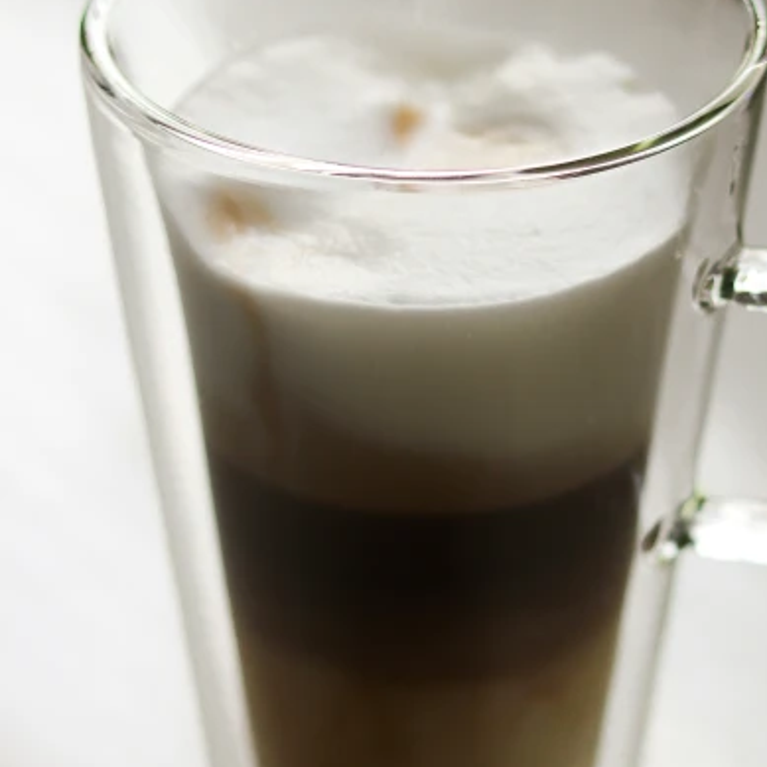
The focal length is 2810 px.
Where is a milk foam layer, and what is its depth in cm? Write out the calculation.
Position in the image: (428, 269)
Endpoints: (172, 249), (673, 284)
Apparent size = sqrt((673 - 172)^2 + (284 - 249)^2) = 502 px
Physical size ≈ 6.1 cm
Distance from the camera = focal length * physical size / apparent size = 2810 * 6.1 / 502 = 34.1 cm
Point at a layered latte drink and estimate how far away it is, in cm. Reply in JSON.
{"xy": [426, 432], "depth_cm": 34.4}
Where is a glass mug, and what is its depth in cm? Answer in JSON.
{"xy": [454, 395], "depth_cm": 34.1}
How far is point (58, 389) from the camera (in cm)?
48.2
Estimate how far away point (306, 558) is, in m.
0.359
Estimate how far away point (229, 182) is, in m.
0.330
